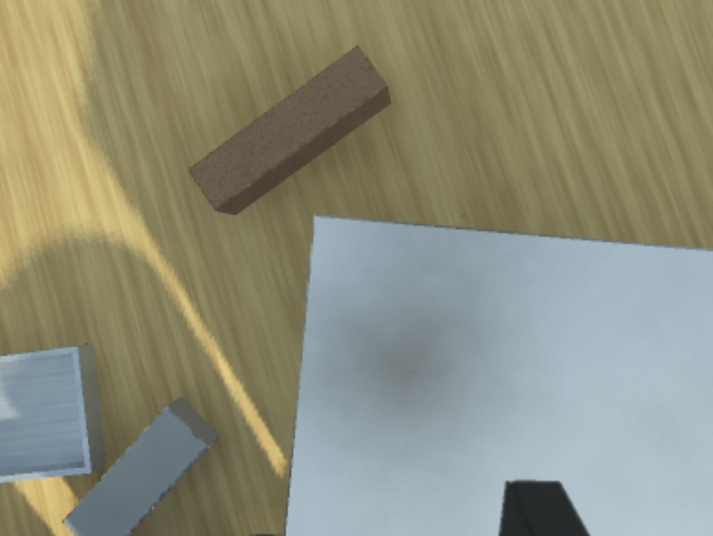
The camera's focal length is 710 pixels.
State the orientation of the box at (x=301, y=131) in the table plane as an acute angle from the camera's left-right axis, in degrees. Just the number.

35

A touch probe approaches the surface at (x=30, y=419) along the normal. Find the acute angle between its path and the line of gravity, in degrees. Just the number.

0

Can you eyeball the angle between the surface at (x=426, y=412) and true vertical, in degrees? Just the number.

90

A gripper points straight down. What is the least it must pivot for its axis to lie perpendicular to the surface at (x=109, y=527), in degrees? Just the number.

0

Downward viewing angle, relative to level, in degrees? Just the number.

85

